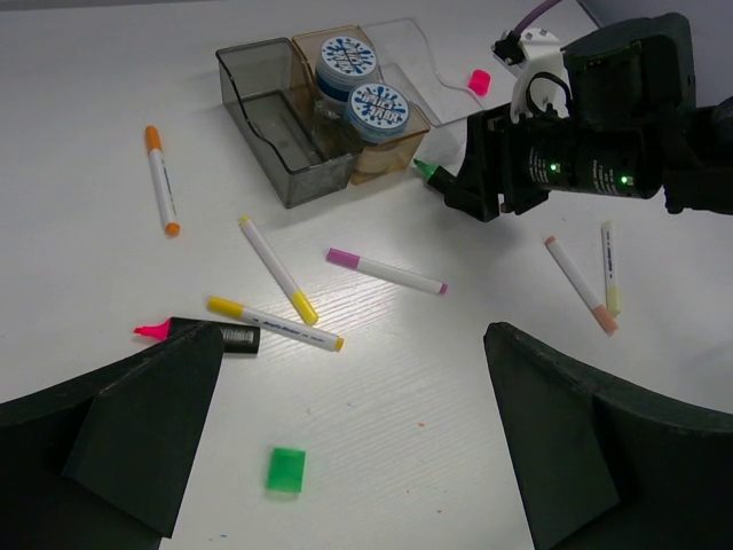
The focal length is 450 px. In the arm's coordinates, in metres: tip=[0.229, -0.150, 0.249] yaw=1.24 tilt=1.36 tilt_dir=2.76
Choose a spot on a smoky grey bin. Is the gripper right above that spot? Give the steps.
Smoky grey bin: at (246, 115)
Spot straight below the gripper: (295, 435)
Gap right in the image ≈ -0.073 m
Gap up in the image ≈ 0.295 m
Image right, in the arm's axes = (cos(yaw), sin(yaw)) = (cos(1.24), sin(1.24)) = (0.325, 0.946)
Image up, in the arm's axes = (-sin(yaw), cos(yaw)) = (-0.946, 0.325)
Move = gap right × image right + gap up × image up = -0.073 × (0.325, 0.946) + 0.295 × (-0.946, 0.325) = (-0.303, 0.027) m
Target = tip + move = (0.229, -0.150) + (-0.303, 0.027) = (-0.074, -0.123) m
Distance to move = √((-0.303)² + 0.027²) = 0.304 m
Lined up (within 0.02 m)? 0.304 ≥ 0.02, so no
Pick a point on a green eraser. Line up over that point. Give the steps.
Green eraser: at (285, 470)
Spot straight below the gripper: (295, 435)
Gap right in the image ≈ -0.006 m
Gap up in the image ≈ -0.028 m
Image right, in the arm's axes = (cos(yaw), sin(yaw)) = (cos(1.24), sin(1.24)) = (0.325, 0.946)
Image up, in the arm's axes = (-sin(yaw), cos(yaw)) = (-0.946, 0.325)
Move = gap right × image right + gap up × image up = -0.006 × (0.325, 0.946) + (-0.028) × (-0.946, 0.325) = (0.025, -0.015) m
Target = tip + move = (0.229, -0.150) + (0.025, -0.015) = (0.254, -0.165) m
Distance to move = √(0.025² + (-0.015)²) = 0.029 m
Already lined up (within 0.02 m)? 0.029 ≥ 0.02, so no
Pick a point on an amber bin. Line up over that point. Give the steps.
Amber bin: at (395, 155)
Spot straight below the gripper: (295, 435)
Gap right in the image ≈ 0.081 m
Gap up in the image ≈ 0.277 m
Image right, in the arm's axes = (cos(yaw), sin(yaw)) = (cos(1.24), sin(1.24)) = (0.325, 0.946)
Image up, in the arm's axes = (-sin(yaw), cos(yaw)) = (-0.946, 0.325)
Move = gap right × image right + gap up × image up = 0.081 × (0.325, 0.946) + 0.277 × (-0.946, 0.325) = (-0.236, 0.167) m
Target = tip + move = (0.229, -0.150) + (-0.236, 0.167) = (-0.007, 0.017) m
Distance to move = √((-0.236)² + 0.167²) = 0.289 m
Already lined up (within 0.02 m)? 0.289 ≥ 0.02, so no
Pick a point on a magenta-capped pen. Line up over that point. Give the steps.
Magenta-capped pen: at (385, 272)
Spot straight below the gripper: (295, 435)
Gap right in the image ≈ 0.076 m
Gap up in the image ≈ 0.154 m
Image right, in the arm's axes = (cos(yaw), sin(yaw)) = (cos(1.24), sin(1.24)) = (0.325, 0.946)
Image up, in the arm's axes = (-sin(yaw), cos(yaw)) = (-0.946, 0.325)
Move = gap right × image right + gap up × image up = 0.076 × (0.325, 0.946) + 0.154 × (-0.946, 0.325) = (-0.121, 0.122) m
Target = tip + move = (0.229, -0.150) + (-0.121, 0.122) = (0.108, -0.028) m
Distance to move = √((-0.121)² + 0.122²) = 0.172 m
Already lined up (within 0.02 m)? 0.172 ≥ 0.02, so no
